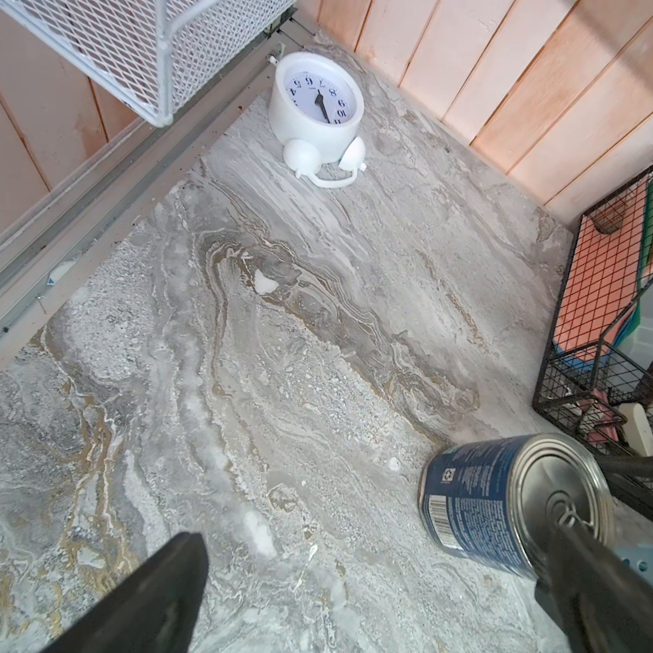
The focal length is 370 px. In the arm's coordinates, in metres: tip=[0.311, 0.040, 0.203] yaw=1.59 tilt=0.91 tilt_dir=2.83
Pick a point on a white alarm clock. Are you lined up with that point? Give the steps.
White alarm clock: at (318, 102)
Where the gripper would land if it went straight down: (272, 508)
Offset right in the picture ~ 0.002 m
Offset up in the picture ~ 0.334 m
Picture right, in the arm's axes = (cos(yaw), sin(yaw)) = (cos(1.59), sin(1.59)) = (-0.019, 1.000)
Picture up, in the arm's axes = (-sin(yaw), cos(yaw)) = (-1.000, -0.019)
Move = offset right * picture right + offset up * picture up = 0.002 * (-0.019, 1.000) + 0.334 * (-1.000, -0.019) = (-0.334, -0.004) m
New position = tip + move = (0.311, 0.040) + (-0.334, -0.004) = (-0.023, 0.036) m
Distance to move = sqrt((-0.334)**2 + (-0.004)**2) = 0.334 m
Lined up (within 0.02 m)? 0.334 >= 0.02, so no
